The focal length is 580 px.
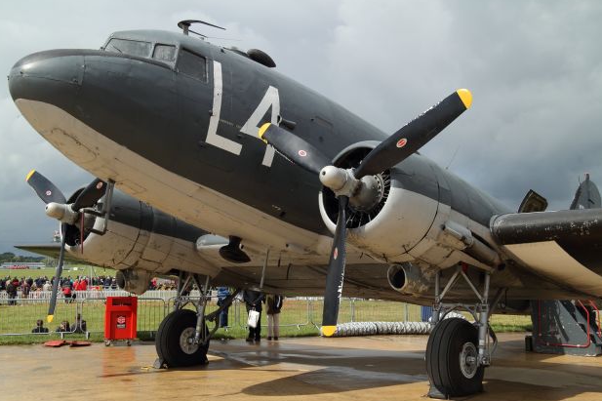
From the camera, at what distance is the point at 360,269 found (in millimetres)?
10416

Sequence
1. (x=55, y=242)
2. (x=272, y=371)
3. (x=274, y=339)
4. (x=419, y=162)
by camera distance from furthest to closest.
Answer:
(x=274, y=339)
(x=55, y=242)
(x=272, y=371)
(x=419, y=162)

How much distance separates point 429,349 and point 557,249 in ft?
8.08

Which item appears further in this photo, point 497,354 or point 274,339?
point 274,339

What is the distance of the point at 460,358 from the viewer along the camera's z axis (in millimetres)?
8449

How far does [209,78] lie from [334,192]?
8.02ft

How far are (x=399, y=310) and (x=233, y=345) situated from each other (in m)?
18.7

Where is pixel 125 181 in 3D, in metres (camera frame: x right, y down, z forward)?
(-2.47, -0.26, 8.18)

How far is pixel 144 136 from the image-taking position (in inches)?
302

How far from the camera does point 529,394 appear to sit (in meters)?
9.11

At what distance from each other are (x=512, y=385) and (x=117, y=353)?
9281 mm

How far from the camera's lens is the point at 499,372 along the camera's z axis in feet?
39.4

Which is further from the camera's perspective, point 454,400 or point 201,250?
point 201,250

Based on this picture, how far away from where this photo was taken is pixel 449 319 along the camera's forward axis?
8.58m

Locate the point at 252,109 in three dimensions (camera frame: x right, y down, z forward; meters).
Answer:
(-0.73, -1.35, 8.66)

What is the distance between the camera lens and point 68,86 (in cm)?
709

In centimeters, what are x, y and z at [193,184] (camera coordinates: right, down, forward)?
(-153, -22, 829)

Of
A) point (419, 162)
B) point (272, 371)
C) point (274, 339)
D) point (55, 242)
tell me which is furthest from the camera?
point (274, 339)

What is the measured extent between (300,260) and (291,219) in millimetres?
1526

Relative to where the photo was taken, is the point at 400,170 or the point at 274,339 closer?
the point at 400,170

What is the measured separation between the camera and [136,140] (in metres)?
7.65

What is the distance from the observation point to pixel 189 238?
1253 centimetres

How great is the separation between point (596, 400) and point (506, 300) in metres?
3.30
